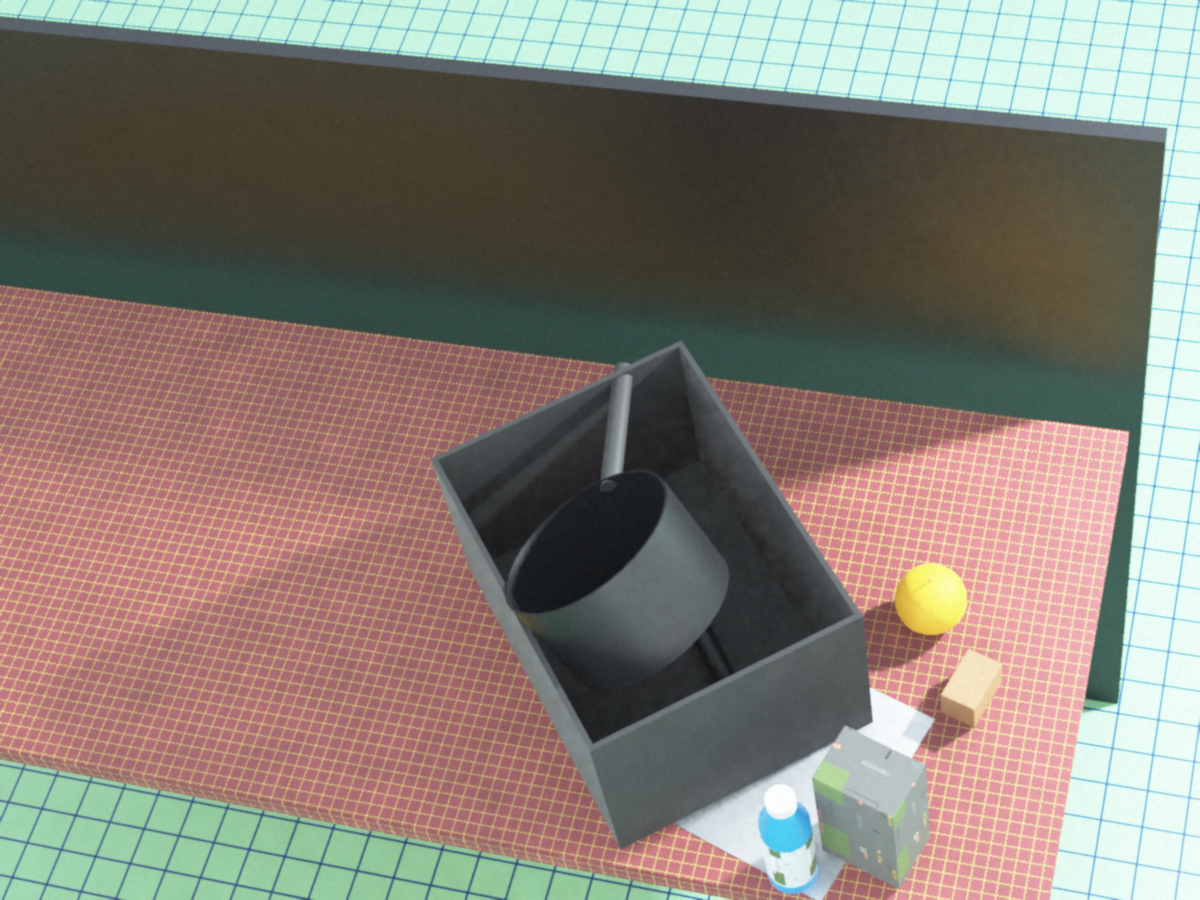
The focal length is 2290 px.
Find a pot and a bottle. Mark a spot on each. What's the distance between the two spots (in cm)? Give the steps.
Pot: at (595, 549), depth ≈ 240.9 cm
Bottle: at (787, 841), depth ≈ 223.6 cm
Gap across the image ≈ 33.5 cm
Depth gap = 240.9 - 223.6 = 17.3 cm
Total distance = √(gap across the image² + depth gap²) = √(33.5² + 17.3²) = 37.7 cm
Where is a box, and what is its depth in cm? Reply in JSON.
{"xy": [872, 806], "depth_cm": 219.4}
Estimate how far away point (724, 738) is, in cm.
230.9
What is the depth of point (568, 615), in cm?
222.5
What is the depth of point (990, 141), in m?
2.342
